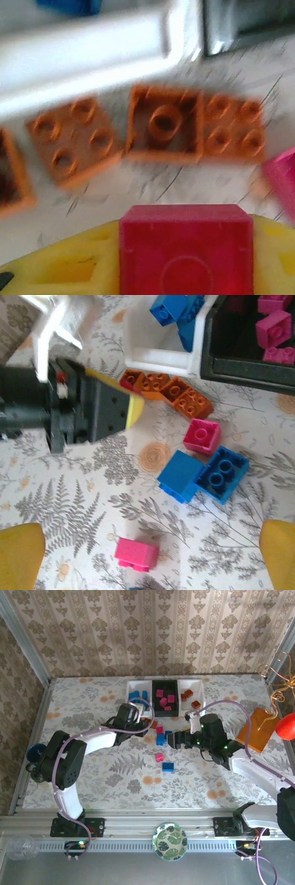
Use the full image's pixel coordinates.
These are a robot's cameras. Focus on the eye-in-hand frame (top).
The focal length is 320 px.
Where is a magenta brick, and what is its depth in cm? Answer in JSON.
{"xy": [186, 260], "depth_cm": 6.6}
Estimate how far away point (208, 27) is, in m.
0.136
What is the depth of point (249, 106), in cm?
15.1
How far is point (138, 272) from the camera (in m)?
0.066
